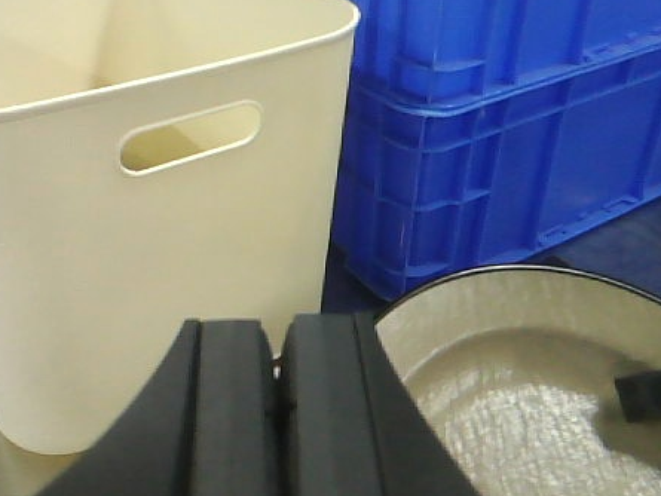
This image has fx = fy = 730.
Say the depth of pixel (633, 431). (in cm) Roughly 37.9 cm
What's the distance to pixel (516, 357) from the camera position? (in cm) Roughly 36.3 cm
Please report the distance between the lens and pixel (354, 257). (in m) Roughly 0.564 m
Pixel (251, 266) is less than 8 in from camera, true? No
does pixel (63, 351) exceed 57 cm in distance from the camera No
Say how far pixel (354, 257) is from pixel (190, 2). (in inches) Roughly 9.2 in
